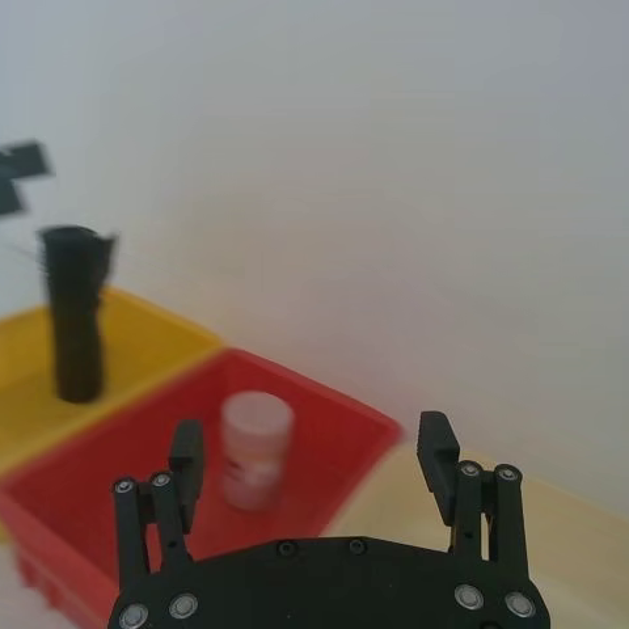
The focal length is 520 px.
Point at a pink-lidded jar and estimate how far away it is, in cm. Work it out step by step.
Pixel: (256, 426)
Edges: (257, 391), (257, 509)
Apparent size = 509 − 391 = 118 px
Physical size ≈ 8.5 cm
Distance from the camera = focal length × physical size / apparent size = 520 × 8.5 / 118 = 37.5 cm
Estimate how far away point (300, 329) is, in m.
0.479
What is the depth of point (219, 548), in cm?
34.6
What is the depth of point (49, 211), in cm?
60.5
